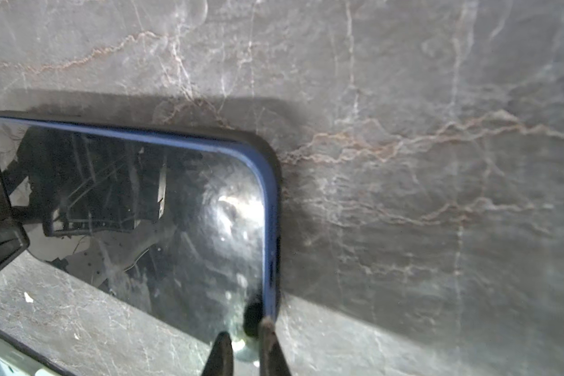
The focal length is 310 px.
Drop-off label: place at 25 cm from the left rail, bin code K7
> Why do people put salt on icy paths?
Salt lowers the freezing point of water, so it helps the ice melt.
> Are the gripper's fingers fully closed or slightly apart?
Slightly apart
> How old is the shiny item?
Can't tell from the photo
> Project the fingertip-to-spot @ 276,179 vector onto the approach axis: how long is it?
Around 23 mm to go.
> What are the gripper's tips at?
They are at the lower corner of a glossy dark object with a blue rim.
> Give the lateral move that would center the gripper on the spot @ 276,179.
11 mm right to line up with the spot @ 276,179.
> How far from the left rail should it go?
It should go 25 cm from the left rail.
